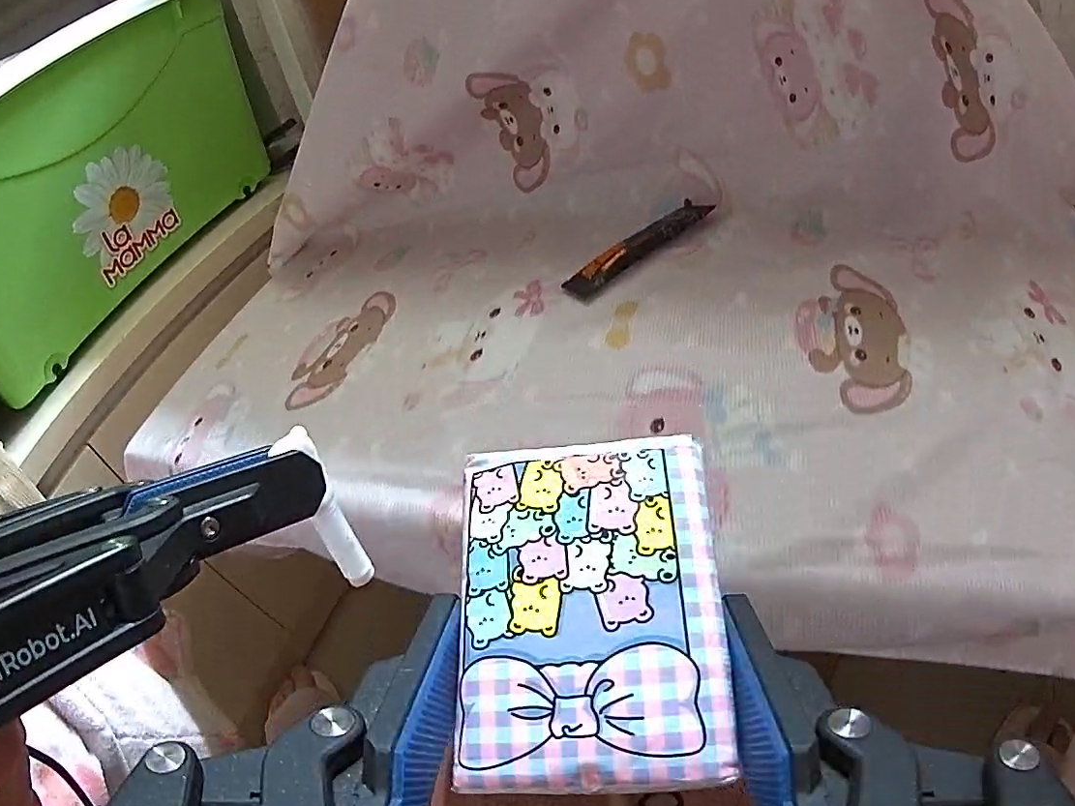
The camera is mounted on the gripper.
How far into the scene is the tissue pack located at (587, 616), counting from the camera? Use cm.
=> 10.6 centimeters
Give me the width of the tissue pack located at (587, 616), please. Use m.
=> 0.050 meters
